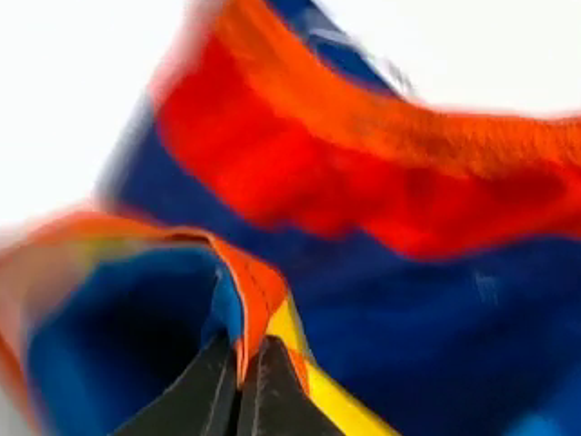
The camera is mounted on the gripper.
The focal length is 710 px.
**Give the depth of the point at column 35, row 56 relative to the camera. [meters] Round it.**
0.49 m.

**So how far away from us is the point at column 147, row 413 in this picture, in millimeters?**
97 mm.

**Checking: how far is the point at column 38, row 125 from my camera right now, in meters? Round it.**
0.49 m.

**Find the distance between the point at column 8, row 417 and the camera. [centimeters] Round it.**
47 cm.

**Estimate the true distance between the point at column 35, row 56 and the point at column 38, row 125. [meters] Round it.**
0.05 m.

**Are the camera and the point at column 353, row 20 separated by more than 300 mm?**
Yes.

